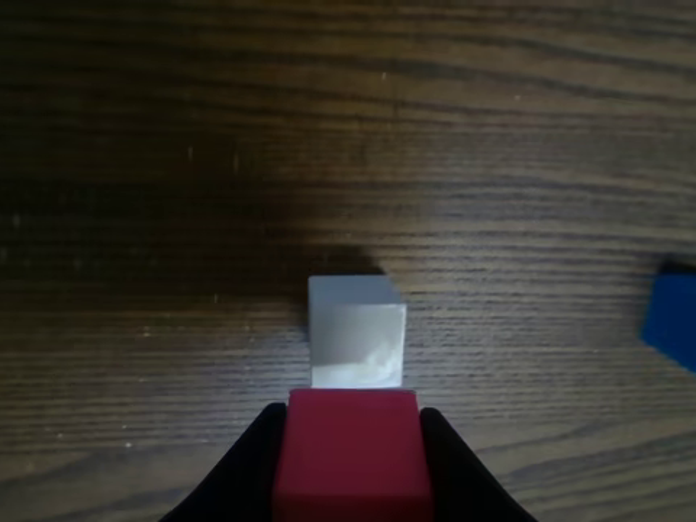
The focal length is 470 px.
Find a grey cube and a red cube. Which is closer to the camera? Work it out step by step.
Grey cube: at (357, 332), depth: about 12.9 cm
Red cube: at (350, 463), depth: about 7.7 cm
Comparison: 7.7 < 12.9
Closer to the camera: red cube
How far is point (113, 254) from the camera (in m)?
0.141
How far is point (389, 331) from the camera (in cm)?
13.0
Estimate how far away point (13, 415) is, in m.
0.151
